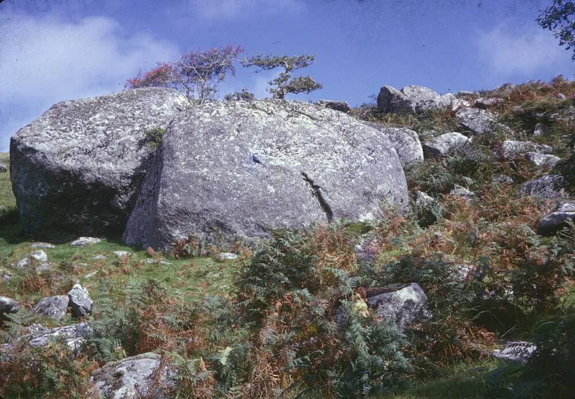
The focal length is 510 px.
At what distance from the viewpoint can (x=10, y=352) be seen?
7.76 metres

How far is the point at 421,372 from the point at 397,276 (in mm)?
1888

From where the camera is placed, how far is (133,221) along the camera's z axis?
17.0m

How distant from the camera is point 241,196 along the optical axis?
51.0ft

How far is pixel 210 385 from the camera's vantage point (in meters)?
7.28

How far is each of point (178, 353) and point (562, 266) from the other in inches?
256

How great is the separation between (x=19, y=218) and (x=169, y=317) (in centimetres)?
1534

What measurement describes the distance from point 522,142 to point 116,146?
49.7ft

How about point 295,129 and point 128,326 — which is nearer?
point 128,326

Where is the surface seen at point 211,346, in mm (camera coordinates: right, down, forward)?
(-1238, 2387, 8359)

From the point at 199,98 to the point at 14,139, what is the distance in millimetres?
15373

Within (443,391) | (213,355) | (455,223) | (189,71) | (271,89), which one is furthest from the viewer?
(189,71)

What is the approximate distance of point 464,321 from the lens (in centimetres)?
812

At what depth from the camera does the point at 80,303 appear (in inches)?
416

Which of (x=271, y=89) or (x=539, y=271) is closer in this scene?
(x=539, y=271)

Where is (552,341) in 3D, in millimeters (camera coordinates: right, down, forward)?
(3101, 1663, 6012)

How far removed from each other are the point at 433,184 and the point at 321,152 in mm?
4341

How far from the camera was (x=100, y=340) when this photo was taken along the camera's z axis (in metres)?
8.35

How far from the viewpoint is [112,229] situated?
18.4m

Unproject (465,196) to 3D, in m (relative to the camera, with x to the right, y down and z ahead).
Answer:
(5.84, -0.08, 16.89)

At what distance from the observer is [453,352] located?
7809mm

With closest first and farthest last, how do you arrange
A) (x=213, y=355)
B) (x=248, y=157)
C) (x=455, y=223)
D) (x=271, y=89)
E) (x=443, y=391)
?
(x=443, y=391) < (x=213, y=355) < (x=455, y=223) < (x=248, y=157) < (x=271, y=89)
